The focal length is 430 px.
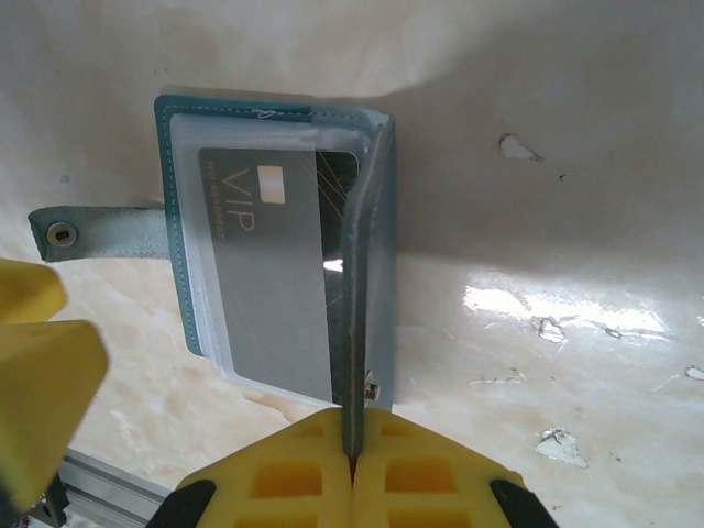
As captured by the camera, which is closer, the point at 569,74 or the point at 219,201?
the point at 569,74

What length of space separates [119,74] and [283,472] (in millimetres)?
149

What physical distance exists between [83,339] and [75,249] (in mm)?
75

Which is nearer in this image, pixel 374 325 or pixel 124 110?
pixel 374 325

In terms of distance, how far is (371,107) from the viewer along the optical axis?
0.12 metres

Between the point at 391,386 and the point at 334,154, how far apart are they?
8.3cm

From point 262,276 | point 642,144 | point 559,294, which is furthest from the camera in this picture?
point 262,276

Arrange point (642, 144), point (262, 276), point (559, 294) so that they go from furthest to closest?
point (262, 276), point (559, 294), point (642, 144)

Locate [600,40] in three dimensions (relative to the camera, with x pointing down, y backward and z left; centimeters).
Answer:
(-5.2, -9.8, -5.7)

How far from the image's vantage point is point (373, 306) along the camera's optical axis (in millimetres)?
132

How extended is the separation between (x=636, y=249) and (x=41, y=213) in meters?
0.19

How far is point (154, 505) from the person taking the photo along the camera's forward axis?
0.26 m

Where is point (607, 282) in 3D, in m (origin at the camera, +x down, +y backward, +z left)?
(0.004, -0.116, -0.069)

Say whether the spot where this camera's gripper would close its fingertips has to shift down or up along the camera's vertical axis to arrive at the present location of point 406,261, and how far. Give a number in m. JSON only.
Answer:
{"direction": "up", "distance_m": 0.038}

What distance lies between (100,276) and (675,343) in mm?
220

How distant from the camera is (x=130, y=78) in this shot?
15.1cm

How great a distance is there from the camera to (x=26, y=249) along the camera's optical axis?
0.21 metres

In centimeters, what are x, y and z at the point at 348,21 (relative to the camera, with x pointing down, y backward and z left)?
(-6.7, -11.7, 0.1)

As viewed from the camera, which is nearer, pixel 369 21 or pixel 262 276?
pixel 369 21

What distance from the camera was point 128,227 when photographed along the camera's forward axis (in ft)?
0.55

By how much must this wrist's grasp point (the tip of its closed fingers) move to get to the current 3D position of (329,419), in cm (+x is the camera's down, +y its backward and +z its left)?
(-0.6, 0.9, 0.5)

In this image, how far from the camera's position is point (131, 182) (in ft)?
0.55

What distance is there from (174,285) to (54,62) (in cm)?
9.5

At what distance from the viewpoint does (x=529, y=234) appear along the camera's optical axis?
0.392 feet

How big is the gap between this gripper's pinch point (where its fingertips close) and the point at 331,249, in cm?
5.6

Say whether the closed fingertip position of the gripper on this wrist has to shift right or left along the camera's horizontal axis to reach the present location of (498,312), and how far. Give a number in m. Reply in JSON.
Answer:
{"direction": "right", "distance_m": 0.044}

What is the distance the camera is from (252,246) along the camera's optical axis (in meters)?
0.14
